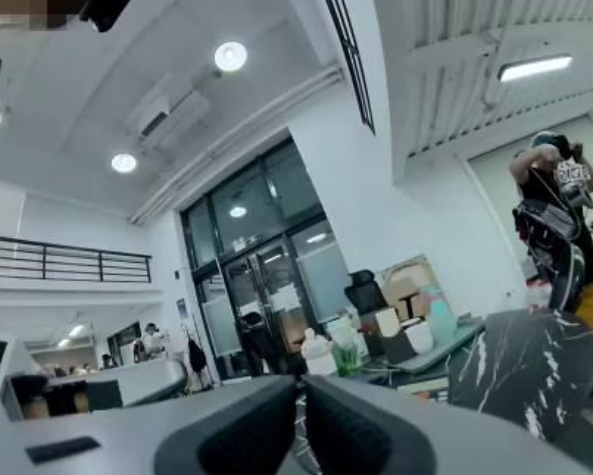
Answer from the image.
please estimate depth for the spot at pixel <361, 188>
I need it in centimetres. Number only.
352.4
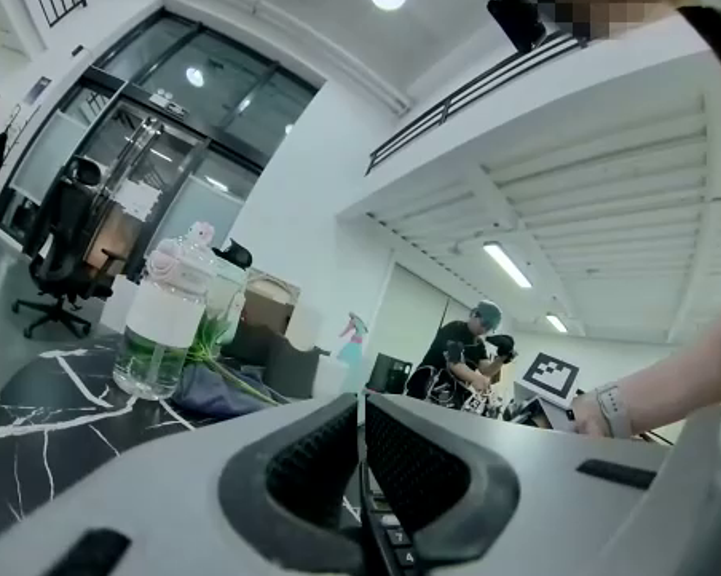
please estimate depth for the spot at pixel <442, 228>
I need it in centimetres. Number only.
323.5
